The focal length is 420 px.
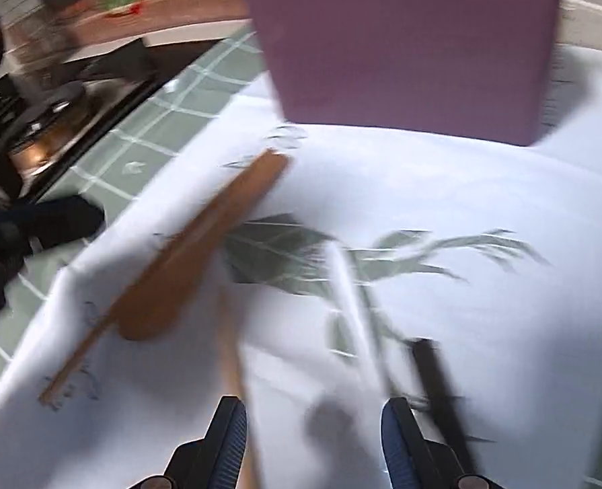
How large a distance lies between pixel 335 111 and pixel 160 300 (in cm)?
16.0

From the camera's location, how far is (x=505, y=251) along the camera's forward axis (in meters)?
0.18

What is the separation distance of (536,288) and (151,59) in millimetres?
394

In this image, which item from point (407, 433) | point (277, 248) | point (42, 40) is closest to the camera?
point (407, 433)

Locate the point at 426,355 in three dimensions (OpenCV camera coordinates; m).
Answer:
(0.052, 0.045, 0.160)

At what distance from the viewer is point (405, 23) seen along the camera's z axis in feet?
0.64

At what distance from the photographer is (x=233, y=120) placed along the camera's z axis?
0.31m

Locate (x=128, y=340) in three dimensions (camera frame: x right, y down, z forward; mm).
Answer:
(-89, 47, 197)

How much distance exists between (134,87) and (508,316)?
15.06 inches

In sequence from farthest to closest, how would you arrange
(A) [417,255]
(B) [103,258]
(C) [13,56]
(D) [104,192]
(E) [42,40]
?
(C) [13,56] > (E) [42,40] > (D) [104,192] > (B) [103,258] > (A) [417,255]

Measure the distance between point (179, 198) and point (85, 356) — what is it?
0.12 meters

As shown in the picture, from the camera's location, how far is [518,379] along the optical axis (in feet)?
0.47

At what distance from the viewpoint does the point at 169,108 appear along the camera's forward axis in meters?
0.33

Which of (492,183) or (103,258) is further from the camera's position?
(103,258)

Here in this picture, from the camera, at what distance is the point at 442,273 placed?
0.604ft

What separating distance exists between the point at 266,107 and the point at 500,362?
244mm

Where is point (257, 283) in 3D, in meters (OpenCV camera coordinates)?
(-0.021, 0.019, 0.203)

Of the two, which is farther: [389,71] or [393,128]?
[393,128]

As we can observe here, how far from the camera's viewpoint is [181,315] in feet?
0.66

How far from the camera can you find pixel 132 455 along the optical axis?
0.513 feet

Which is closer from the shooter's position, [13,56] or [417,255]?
[417,255]

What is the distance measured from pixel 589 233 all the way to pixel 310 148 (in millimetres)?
174

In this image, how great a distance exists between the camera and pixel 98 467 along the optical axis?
0.511 ft
